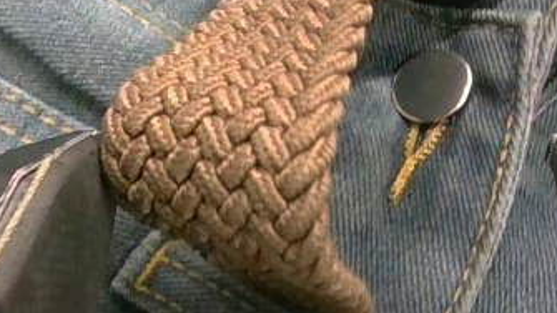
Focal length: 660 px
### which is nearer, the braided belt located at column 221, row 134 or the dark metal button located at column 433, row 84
That would be the braided belt.

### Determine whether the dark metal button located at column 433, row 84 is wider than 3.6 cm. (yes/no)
No.

